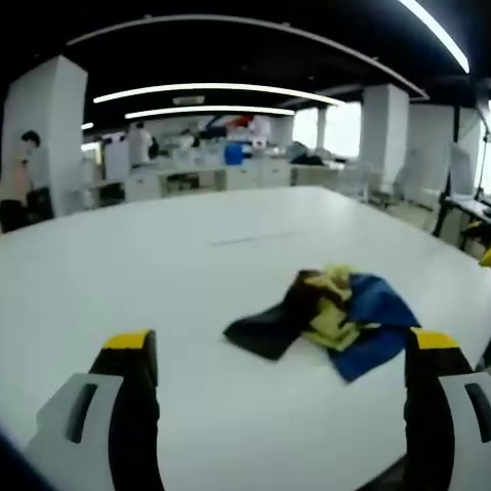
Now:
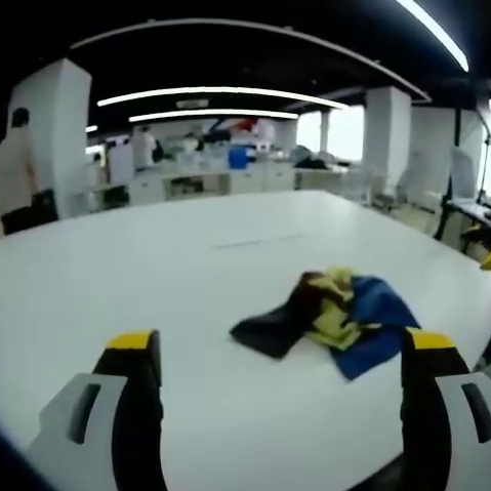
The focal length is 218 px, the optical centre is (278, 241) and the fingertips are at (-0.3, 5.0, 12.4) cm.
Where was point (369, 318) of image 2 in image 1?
[368, 317]
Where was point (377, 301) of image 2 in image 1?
[376, 300]
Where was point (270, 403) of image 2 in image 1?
[266, 406]
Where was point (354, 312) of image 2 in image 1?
[352, 311]
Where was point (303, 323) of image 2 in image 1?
[300, 323]
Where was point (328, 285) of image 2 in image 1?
[326, 284]
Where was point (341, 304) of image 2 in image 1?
[339, 304]
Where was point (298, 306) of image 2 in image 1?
[294, 305]
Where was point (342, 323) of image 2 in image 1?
[340, 323]
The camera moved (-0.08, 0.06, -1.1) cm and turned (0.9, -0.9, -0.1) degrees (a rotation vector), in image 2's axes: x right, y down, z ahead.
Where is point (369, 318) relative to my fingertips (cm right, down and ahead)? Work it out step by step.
Match in image 1: (368, 317)
Lens distortion: too large to triangulate
Depth ~ 28.9 cm
Right of the camera ~ 13.5 cm
Down from the camera ~ 11.4 cm
From the fingertips = (right, down, depth) - fingertips = (13.5, 11.4, 28.9) - (-0.3, 5.0, 12.4) = (13.8, 6.4, 16.5) cm
Between the fingers? no
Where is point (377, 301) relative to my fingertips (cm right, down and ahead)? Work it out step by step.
Match in image 1: (376, 300)
Lens distortion: too large to triangulate
Depth ~ 31.5 cm
Right of the camera ~ 15.9 cm
Down from the camera ~ 9.8 cm
From the fingertips = (right, down, depth) - fingertips = (15.9, 9.8, 31.5) - (-0.3, 5.0, 12.4) = (16.2, 4.8, 19.1) cm
Between the fingers? no
